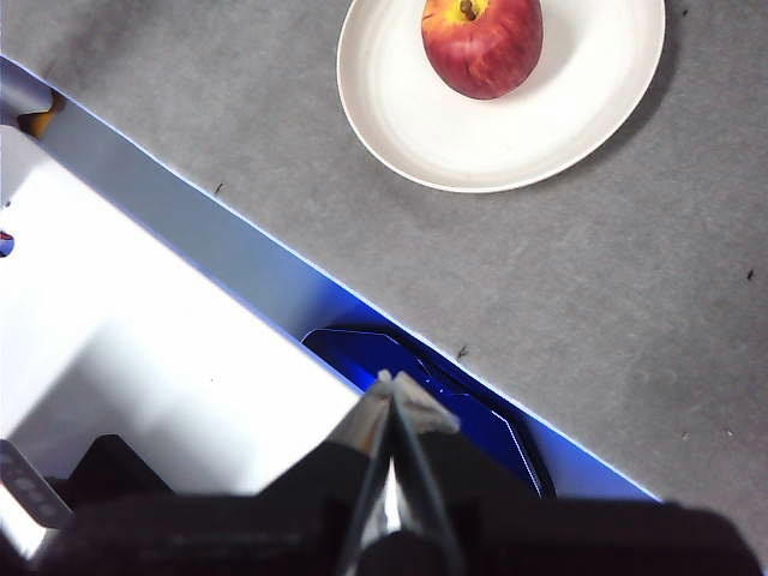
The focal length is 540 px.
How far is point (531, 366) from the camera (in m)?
0.319
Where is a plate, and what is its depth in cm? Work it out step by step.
Pixel: (396, 97)
Edges: (341, 96), (641, 96)
Span in pixels = 641 - 341 = 300 px
Physical span ~ 18.7 cm
Depth = focal length * physical span / span in pixels = 540 * 18.7 / 300 = 33.7 cm
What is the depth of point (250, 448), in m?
0.361
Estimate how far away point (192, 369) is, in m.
0.383
